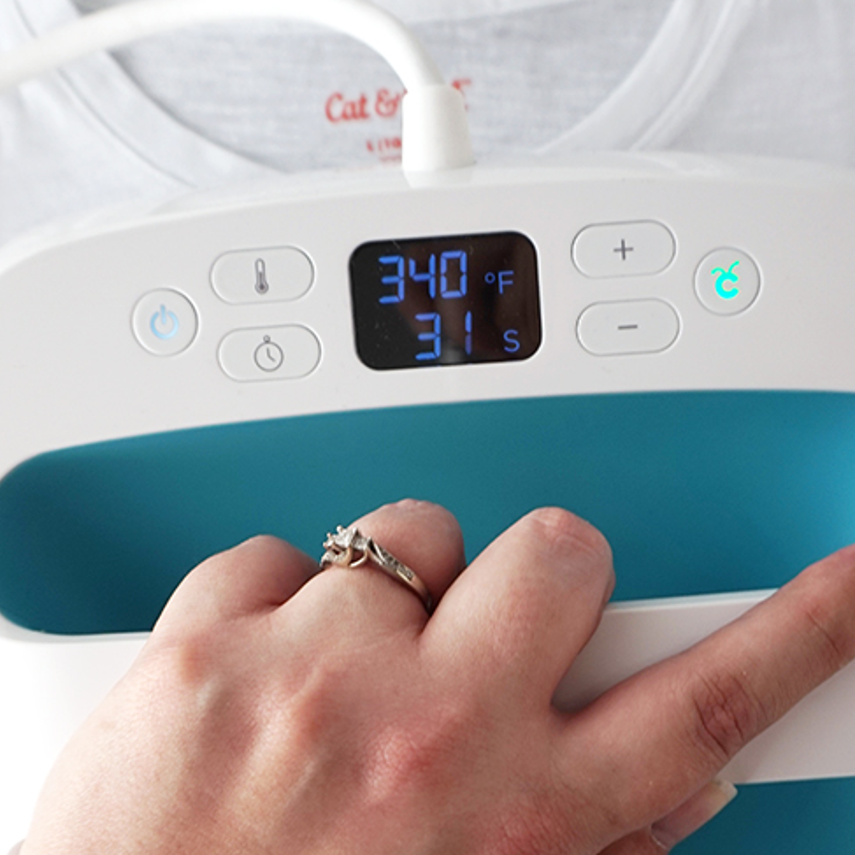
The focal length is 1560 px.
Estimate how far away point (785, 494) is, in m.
0.314
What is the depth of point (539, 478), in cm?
31.1
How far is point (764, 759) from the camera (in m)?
0.292
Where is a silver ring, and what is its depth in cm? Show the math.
Position in the image: (371, 553)
Edge pixels: (327, 538), (432, 597)
Size in the image = √((432 - 327)² + (597 - 538)²) = 120 px
Actual size ≈ 2.1 cm
Distance from the camera = focal length × actual size / size in the image = 1560 × 2.1 / 120 = 27.3 cm
